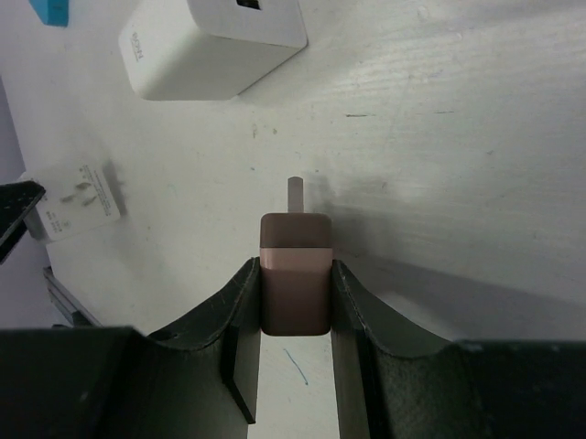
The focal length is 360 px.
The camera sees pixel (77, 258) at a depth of 0.518 meters.
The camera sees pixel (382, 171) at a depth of 0.139 meters.
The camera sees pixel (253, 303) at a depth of 0.116 meters.
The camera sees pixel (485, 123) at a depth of 0.110 meters.
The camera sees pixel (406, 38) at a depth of 0.120 meters.
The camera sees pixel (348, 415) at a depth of 0.094 meters.
